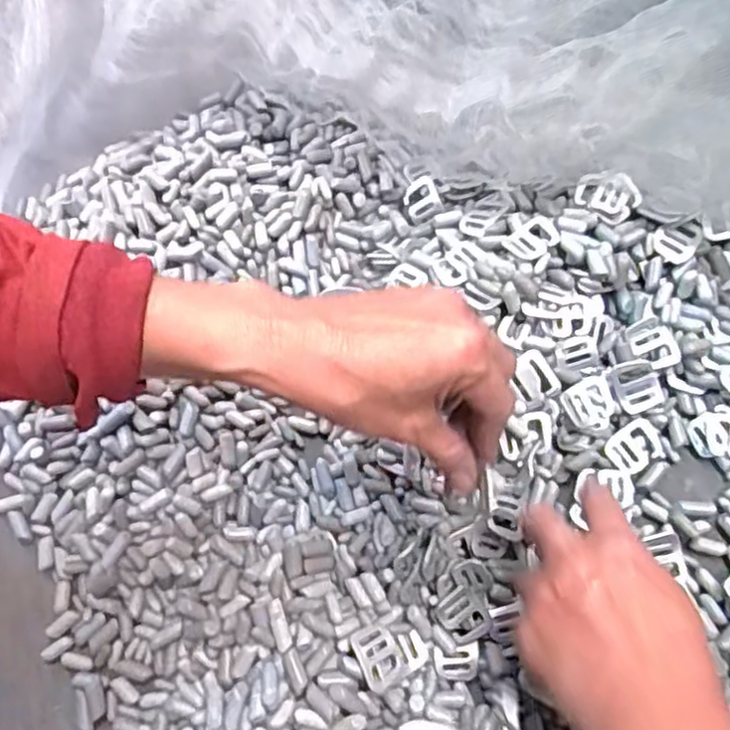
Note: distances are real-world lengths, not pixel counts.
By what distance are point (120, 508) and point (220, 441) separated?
72 millimetres

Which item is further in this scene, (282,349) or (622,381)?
(622,381)

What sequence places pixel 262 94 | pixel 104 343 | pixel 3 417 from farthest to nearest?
pixel 262 94 > pixel 3 417 > pixel 104 343

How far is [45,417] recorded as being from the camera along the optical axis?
1.477ft

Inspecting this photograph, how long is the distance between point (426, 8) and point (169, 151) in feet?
0.657

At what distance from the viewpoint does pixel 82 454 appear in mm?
444

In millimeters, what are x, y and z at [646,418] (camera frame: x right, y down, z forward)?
(177, 33, 446)

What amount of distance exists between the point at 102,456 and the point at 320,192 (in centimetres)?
22.6

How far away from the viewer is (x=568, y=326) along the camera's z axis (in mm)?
430

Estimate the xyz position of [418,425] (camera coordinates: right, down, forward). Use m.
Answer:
(0.023, 0.025, 0.300)

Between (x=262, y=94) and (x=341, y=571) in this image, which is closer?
(x=341, y=571)

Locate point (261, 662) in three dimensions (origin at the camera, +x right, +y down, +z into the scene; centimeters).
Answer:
(-5.7, 16.3, 38.8)

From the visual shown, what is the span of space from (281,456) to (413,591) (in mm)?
116

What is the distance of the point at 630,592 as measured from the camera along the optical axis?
0.310 m

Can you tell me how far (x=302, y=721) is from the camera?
1.245 feet

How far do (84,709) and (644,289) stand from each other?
1.377ft

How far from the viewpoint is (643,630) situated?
29.5cm

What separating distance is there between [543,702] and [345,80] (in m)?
0.381

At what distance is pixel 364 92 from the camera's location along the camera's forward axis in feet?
1.436

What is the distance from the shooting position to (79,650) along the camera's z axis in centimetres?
41.5

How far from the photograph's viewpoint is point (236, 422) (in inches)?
17.95

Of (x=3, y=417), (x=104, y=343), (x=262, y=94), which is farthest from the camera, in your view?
(x=262, y=94)
